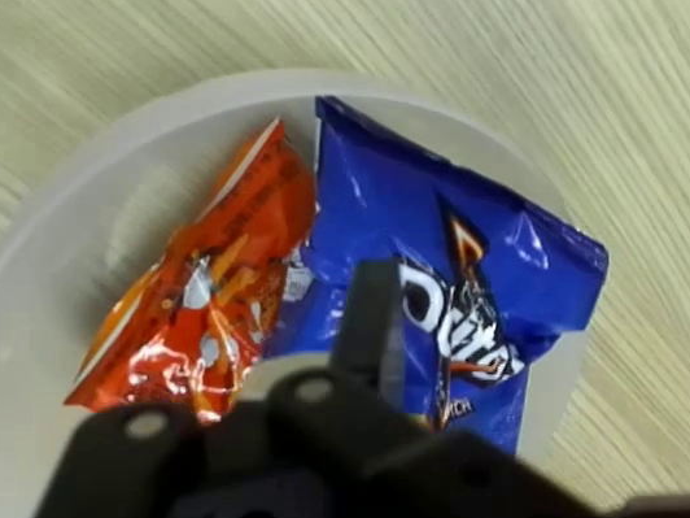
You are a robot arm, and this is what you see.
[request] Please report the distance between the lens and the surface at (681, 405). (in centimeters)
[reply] The surface at (681, 405) sits about 50.6 cm away.
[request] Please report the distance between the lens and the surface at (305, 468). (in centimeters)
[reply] The surface at (305, 468) sits about 11.1 cm away.
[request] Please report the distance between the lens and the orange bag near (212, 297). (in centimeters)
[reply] The orange bag near (212, 297) sits about 33.5 cm away.
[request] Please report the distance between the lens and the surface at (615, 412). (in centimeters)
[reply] The surface at (615, 412) sits about 49.1 cm away.
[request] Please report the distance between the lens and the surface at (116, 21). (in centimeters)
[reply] The surface at (116, 21) sits about 32.0 cm away.
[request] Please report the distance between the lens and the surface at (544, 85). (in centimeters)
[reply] The surface at (544, 85) sits about 38.0 cm away.
